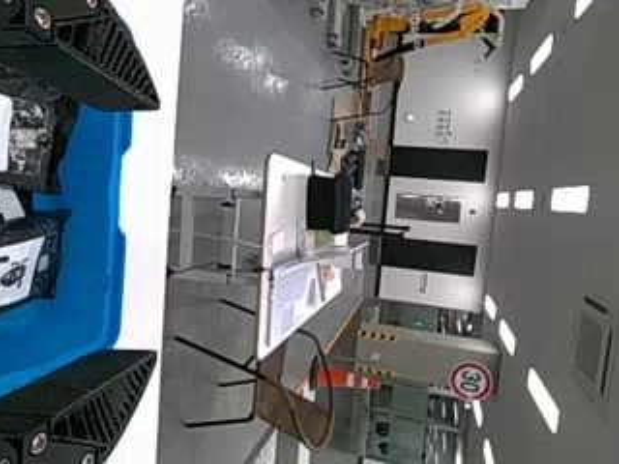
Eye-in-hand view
The point at column 333, row 167 lies at roughly 4.9 metres from the camera.
In the real scene, the point at column 561, row 55 and the point at column 333, row 167 are separated by 3.6 metres, point to point.
In this image, the depth of the point at column 285, row 171 is roughly 1.3 metres.
The picture puts the point at column 561, row 55 at a depth of 5.6 metres.
Of the two, the point at column 486, row 406 and the point at column 275, row 169, the farther is the point at column 486, row 406.
Between the point at column 213, row 132 and the point at column 436, row 58, the nearer to the camera turns out to be the point at column 213, row 132.
The Euclidean distance from the point at column 486, row 406 to the point at column 436, row 58 measures 6.9 metres.
